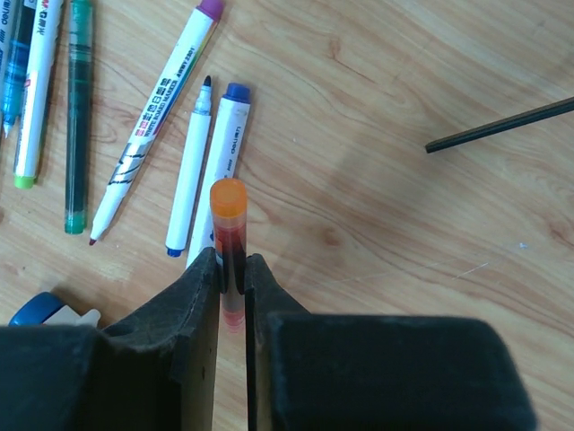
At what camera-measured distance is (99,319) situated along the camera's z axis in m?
0.20

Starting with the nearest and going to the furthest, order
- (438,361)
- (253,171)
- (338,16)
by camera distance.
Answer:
(438,361) < (338,16) < (253,171)

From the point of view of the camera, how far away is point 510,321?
190 mm

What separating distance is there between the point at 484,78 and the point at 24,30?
7.95 inches

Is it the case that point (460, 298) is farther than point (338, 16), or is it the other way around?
point (460, 298)

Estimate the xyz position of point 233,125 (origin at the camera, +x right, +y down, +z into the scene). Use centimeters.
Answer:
(-2.3, -3.9, 16.5)

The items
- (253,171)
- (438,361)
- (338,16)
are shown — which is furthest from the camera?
(253,171)

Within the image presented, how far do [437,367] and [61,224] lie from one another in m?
0.21

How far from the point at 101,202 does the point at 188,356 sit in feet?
0.47

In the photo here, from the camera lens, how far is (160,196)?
0.615ft

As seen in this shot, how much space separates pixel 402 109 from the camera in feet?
0.55

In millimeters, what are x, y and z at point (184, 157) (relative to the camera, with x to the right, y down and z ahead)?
(-48, -27, 174)

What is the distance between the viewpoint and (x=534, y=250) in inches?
7.08

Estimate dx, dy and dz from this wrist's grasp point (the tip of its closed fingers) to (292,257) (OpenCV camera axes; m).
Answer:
(0.024, 0.003, 0.042)

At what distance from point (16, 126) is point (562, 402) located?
304 mm

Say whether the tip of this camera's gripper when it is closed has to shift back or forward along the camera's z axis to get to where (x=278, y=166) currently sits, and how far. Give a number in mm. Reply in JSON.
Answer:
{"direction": "forward", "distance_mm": 31}

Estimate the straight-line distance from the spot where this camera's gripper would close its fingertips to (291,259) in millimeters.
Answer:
49

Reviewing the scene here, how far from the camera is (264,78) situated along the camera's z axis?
0.553 feet

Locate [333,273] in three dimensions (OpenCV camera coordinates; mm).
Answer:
(22, 28, 191)

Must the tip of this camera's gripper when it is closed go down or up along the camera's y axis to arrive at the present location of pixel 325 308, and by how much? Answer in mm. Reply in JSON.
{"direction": "down", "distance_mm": 29}

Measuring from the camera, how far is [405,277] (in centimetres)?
18.8

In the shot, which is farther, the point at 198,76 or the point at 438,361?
the point at 198,76

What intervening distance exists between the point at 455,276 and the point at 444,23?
0.357 ft

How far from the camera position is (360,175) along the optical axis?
177mm

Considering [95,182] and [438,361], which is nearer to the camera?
[438,361]

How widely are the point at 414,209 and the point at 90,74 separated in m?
0.16

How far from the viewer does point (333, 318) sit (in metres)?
0.04
